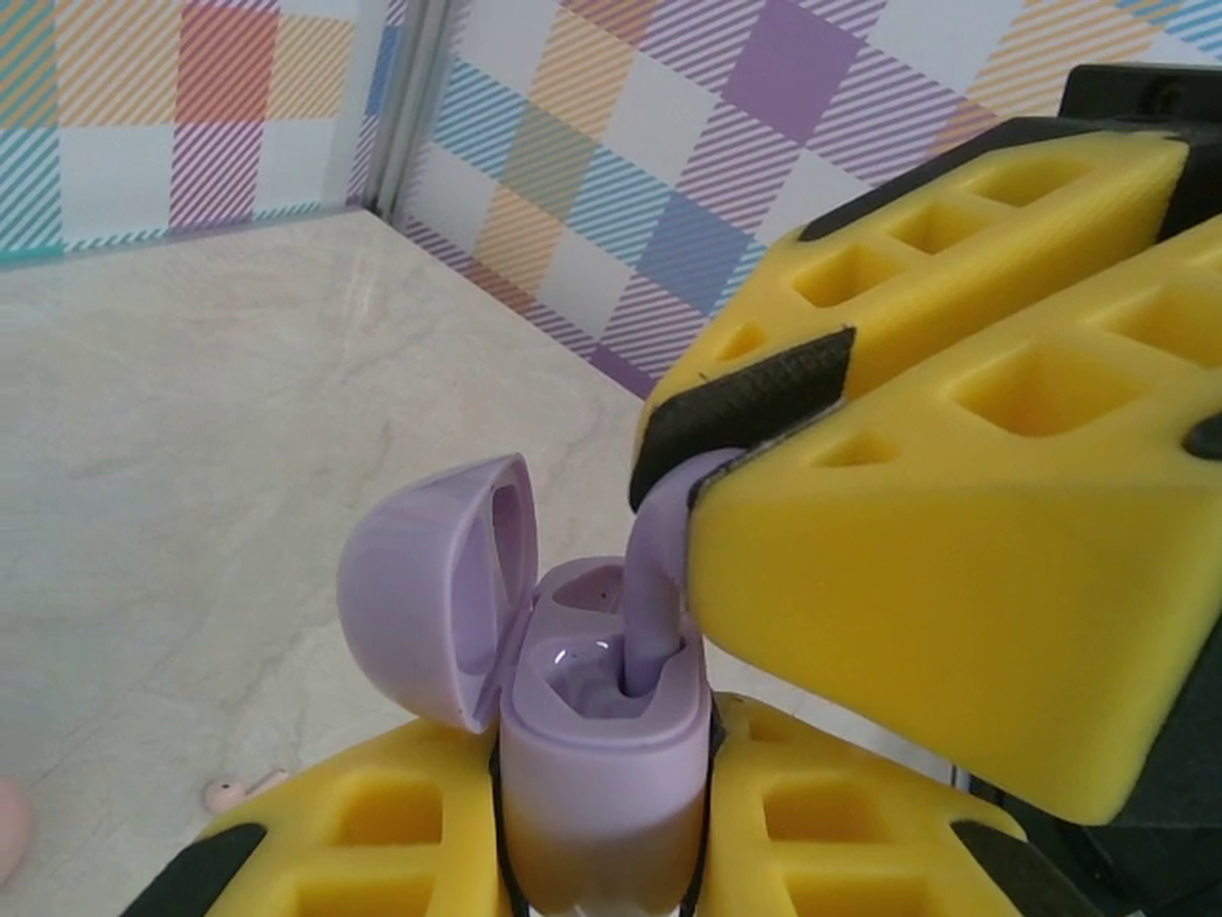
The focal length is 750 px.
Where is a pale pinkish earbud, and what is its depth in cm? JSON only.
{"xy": [228, 786], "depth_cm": 31.7}
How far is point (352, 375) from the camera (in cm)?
56.4
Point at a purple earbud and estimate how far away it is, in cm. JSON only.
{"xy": [650, 593], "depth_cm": 7.4}
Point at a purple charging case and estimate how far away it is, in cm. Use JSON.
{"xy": [596, 767], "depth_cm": 6.5}
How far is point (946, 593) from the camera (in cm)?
5.5
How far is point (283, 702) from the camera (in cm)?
35.6
